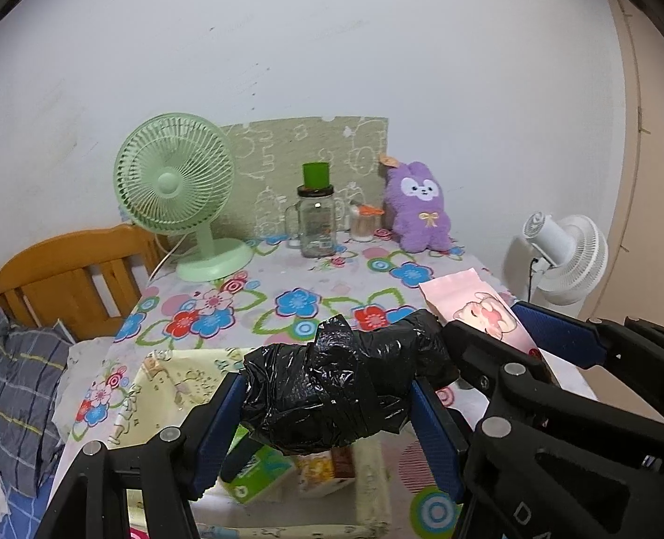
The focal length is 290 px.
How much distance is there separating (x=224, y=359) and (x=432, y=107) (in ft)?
2.263

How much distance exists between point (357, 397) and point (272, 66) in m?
0.656

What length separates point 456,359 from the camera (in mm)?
106

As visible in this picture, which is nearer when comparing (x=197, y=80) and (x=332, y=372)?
(x=332, y=372)

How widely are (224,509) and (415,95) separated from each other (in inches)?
31.30

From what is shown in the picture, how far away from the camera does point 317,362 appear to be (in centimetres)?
10.1

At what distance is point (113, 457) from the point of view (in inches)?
2.09

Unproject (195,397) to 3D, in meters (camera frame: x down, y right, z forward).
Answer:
(0.124, -0.135, 0.240)

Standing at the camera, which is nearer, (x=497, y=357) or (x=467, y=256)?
(x=497, y=357)

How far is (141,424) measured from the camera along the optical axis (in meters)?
0.172

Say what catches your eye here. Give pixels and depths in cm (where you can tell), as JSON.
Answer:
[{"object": "pink pack", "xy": [485, 313], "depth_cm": 12.0}, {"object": "wooden headboard", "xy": [73, 275]}, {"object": "pale yellow fabric bin", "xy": [371, 485], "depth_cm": 12.9}]

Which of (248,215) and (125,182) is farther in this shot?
(248,215)

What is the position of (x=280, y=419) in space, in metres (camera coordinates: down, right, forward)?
(0.056, -0.019, 0.096)

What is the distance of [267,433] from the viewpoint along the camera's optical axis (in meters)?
0.096

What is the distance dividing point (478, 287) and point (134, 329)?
49.1 cm

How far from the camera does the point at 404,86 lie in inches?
22.16

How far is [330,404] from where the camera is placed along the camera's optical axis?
97 millimetres

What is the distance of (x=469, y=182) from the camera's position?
2.280ft
